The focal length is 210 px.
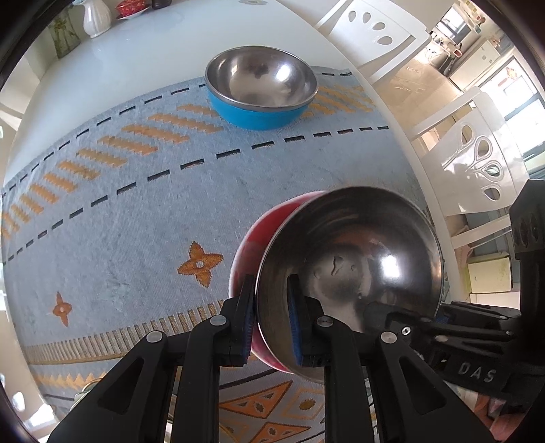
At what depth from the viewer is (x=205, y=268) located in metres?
0.183

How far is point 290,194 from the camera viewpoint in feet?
0.698

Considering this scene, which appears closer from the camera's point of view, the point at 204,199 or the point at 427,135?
the point at 204,199

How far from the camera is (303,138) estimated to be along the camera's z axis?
0.760 feet

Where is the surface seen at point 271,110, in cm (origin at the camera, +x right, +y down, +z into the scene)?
(0.1, -10.2, 16.3)

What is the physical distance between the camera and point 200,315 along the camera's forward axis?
17.3cm

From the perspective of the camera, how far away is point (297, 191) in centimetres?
21.5

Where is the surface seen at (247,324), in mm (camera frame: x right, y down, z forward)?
(-9, 40, 79)

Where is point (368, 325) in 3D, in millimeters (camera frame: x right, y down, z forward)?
(69, 69, 123)

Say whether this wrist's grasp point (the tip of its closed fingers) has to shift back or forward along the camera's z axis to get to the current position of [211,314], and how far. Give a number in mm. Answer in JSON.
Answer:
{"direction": "forward", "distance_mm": 44}

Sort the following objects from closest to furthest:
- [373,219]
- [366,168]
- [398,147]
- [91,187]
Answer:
[373,219], [91,187], [366,168], [398,147]

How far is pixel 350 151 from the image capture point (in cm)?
24.0

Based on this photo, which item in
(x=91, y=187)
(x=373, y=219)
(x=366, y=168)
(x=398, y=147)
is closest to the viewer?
(x=373, y=219)

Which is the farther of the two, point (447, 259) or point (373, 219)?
point (447, 259)

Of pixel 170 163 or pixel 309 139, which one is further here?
pixel 309 139

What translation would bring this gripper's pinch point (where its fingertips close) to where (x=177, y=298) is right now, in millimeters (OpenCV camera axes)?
(-85, 31, 42)

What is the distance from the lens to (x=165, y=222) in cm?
18.4

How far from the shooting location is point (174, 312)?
0.169 meters

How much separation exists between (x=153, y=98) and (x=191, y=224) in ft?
0.622

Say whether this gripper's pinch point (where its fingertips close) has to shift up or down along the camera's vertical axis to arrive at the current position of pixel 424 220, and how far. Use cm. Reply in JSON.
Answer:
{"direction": "up", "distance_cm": 3.9}

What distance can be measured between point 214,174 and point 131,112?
0.531ft

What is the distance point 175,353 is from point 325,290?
0.104 m

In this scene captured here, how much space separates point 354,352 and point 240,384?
16.5cm

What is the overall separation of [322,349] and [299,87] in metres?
0.237

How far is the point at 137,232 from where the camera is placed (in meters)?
0.177

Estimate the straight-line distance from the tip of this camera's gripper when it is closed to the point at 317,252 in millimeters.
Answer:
36

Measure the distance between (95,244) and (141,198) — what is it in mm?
74
